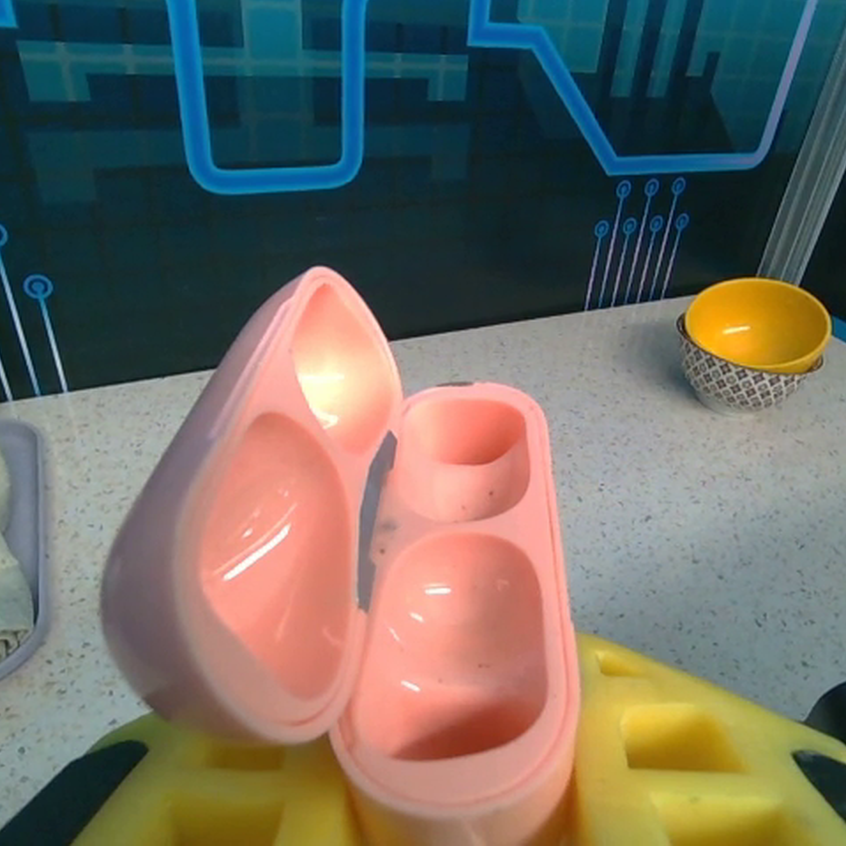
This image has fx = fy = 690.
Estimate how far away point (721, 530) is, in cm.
46.2
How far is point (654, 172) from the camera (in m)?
0.690
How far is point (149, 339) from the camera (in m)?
0.537
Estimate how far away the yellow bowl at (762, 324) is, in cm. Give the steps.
Physical size ≈ 11.0 cm
Edges: (694, 301), (825, 344)
Size in pixels = sqrt((825 - 694)^2 + (344 - 301)^2) = 138 px
Distance from the camera = focal length * physical size / size in pixels = 690 * 11.0 / 138 = 55.0 cm
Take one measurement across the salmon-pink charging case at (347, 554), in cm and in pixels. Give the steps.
Physical size ≈ 4.0 cm
Edges: (170, 447), (578, 694)
Size in pixels = sqrt((578 - 170)^2 + (694 - 447)^2) = 477 px
